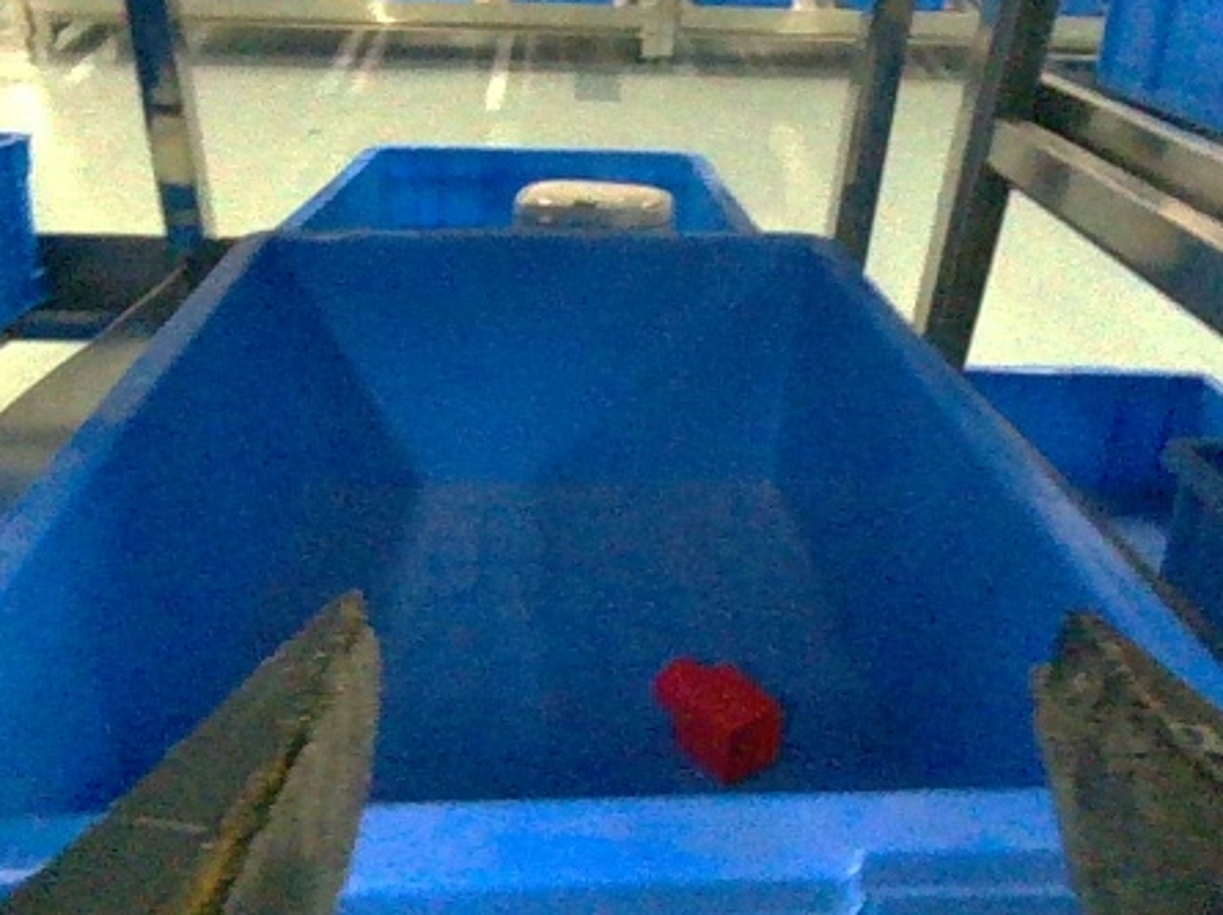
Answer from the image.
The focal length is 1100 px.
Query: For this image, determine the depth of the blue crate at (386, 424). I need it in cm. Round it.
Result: Roughly 71 cm from the viewpoint.
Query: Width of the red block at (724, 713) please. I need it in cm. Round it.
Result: Probably around 6 cm.
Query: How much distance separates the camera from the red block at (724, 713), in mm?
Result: Its depth is about 476 mm.
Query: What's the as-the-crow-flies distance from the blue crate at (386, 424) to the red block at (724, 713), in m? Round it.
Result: Around 0.32 m.
